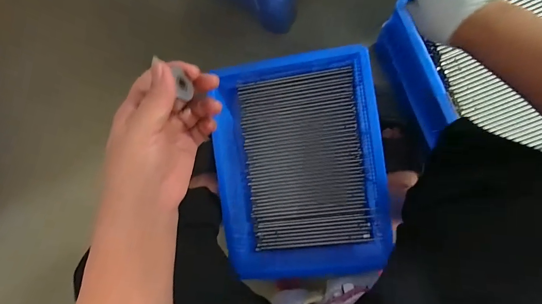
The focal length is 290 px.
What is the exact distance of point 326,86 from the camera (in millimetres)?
620

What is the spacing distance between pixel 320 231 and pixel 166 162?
46.4 cm

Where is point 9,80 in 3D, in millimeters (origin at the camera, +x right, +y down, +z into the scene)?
(-962, -263, 1072)

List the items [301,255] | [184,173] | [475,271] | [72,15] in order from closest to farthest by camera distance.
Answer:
1. [184,173]
2. [475,271]
3. [301,255]
4. [72,15]

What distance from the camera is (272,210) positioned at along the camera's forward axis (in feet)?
2.14

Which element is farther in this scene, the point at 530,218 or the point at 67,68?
the point at 67,68

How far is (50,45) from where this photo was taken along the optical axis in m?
1.15

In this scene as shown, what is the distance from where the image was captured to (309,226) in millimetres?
642

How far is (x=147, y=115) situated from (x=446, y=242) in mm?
466

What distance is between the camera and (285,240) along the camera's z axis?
2.118 ft

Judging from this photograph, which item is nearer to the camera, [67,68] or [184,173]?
[184,173]

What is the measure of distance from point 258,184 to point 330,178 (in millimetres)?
160

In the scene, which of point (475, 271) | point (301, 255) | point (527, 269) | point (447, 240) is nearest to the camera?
point (527, 269)

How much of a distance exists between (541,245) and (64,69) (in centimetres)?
152.2

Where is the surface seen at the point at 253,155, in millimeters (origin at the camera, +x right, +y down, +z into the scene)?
(-40, 8, 658)

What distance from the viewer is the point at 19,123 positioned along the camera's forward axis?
1135mm

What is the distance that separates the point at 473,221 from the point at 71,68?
57.53 inches

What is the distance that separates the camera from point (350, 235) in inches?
24.23

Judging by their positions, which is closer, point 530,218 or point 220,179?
point 530,218

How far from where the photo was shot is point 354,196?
62.2 cm

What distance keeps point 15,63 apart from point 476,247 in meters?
1.47

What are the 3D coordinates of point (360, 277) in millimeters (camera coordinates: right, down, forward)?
(167, 234, 544)

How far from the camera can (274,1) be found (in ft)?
2.10
